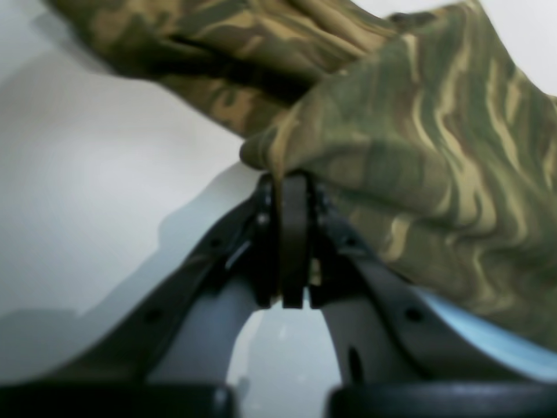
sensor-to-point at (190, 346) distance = 6.4 cm
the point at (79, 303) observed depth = 20.7 cm
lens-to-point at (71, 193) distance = 21.1 cm
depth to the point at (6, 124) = 20.7 cm
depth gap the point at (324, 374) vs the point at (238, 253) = 14.7 cm
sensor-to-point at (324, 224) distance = 9.2 cm
